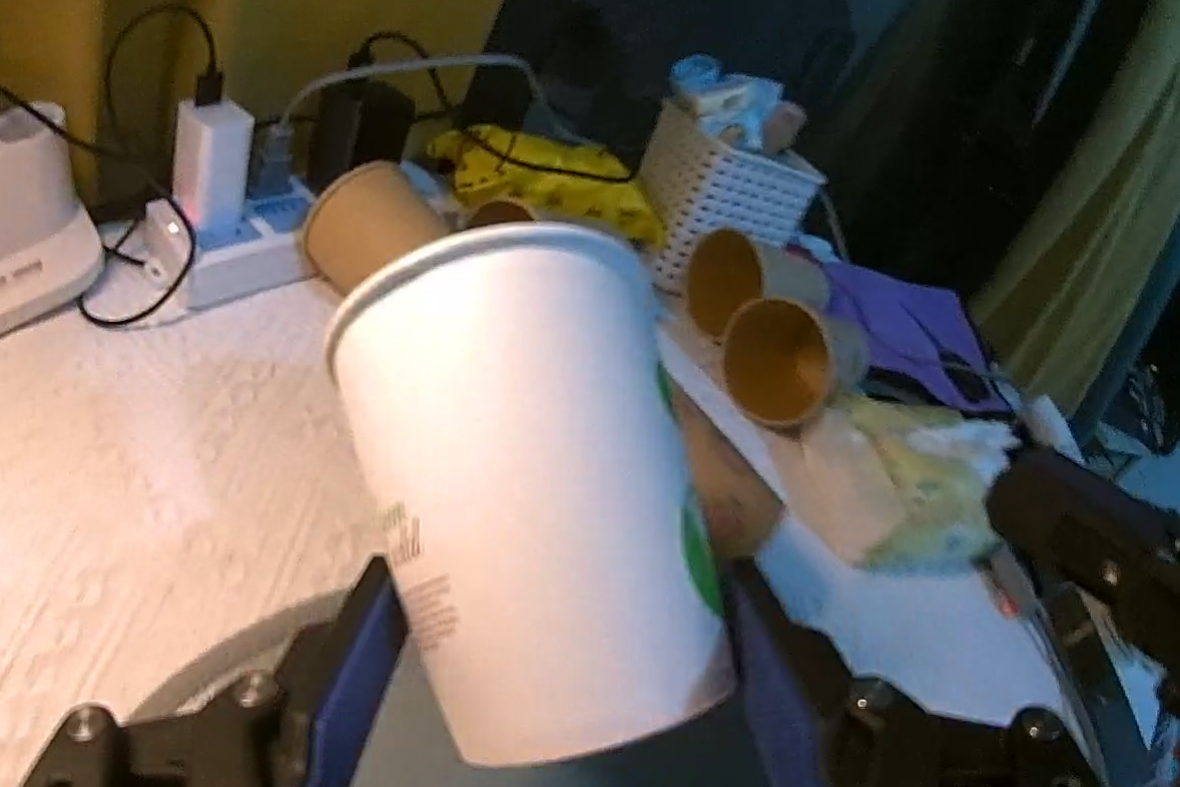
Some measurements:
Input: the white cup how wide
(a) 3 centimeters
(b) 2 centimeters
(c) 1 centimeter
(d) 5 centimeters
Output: d
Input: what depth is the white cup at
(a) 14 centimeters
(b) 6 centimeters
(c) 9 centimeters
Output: c
